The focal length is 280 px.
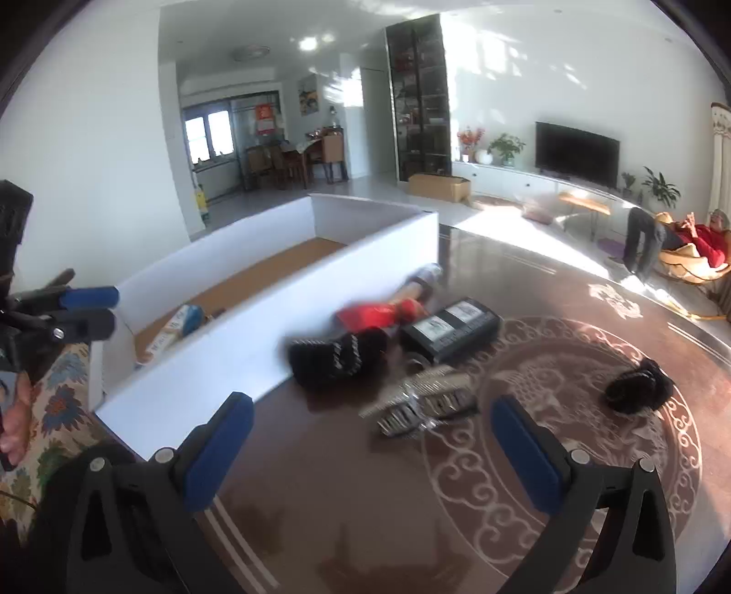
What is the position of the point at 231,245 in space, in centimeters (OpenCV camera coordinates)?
(-26.1, -13.0, 47.4)

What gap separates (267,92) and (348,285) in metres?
5.49

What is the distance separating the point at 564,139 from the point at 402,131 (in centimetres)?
195.7

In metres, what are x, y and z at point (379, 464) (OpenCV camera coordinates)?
(0.007, 0.119, 0.200)

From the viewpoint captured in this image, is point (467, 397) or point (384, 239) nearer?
point (467, 397)

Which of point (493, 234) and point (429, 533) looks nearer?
point (429, 533)

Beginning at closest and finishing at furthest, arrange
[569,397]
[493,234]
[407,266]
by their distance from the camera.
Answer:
1. [569,397]
2. [407,266]
3. [493,234]

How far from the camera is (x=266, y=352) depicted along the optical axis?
24.9 centimetres

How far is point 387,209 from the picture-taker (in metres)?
0.44

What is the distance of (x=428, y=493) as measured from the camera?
0.18 metres

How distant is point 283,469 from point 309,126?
5.09 metres

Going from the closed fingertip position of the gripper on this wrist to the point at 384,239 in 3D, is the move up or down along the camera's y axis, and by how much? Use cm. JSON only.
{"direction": "up", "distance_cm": 12.3}

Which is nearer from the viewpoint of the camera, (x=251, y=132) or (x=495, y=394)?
(x=495, y=394)

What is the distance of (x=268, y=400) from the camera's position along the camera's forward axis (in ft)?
0.86

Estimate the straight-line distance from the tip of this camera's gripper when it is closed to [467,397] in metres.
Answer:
0.10

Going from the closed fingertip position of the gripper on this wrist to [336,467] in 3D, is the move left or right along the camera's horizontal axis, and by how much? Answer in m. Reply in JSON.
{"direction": "left", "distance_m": 0.028}

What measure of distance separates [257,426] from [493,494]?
0.700 ft

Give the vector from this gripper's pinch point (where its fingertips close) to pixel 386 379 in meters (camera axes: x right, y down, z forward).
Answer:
(0.015, 0.029, 0.143)

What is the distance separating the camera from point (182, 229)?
5.456 ft

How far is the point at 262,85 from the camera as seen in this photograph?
345.5cm

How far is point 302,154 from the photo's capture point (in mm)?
3592

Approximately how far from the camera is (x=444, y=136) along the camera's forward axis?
2622mm

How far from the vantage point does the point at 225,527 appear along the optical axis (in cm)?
15.2

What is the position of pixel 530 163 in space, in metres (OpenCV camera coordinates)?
(1.624, -1.521, 2.214)

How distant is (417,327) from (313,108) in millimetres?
4904

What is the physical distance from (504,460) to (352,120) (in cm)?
455.7

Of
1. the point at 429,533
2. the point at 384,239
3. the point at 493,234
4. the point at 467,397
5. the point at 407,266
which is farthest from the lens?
the point at 493,234
